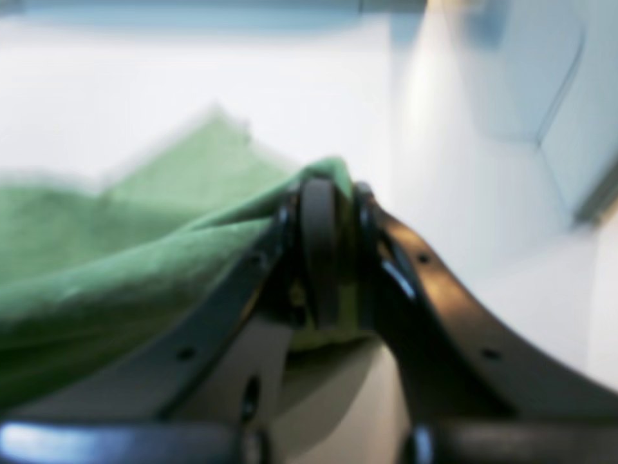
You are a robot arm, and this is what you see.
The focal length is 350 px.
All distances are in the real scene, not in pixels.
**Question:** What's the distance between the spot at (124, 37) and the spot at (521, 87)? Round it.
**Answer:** They're about 57 centimeters apart.

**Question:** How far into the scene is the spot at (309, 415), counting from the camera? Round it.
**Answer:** I'd say 21 centimeters.

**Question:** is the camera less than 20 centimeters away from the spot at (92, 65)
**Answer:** no

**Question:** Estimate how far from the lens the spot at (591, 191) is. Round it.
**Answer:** Depth: 26 centimeters.

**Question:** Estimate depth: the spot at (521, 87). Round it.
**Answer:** About 39 centimeters.

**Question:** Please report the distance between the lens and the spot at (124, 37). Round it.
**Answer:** It's roughly 56 centimeters from the lens.

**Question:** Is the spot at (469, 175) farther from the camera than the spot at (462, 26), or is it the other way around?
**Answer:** It's the spot at (462, 26).

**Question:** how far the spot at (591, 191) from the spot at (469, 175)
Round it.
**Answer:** approx 10 centimeters

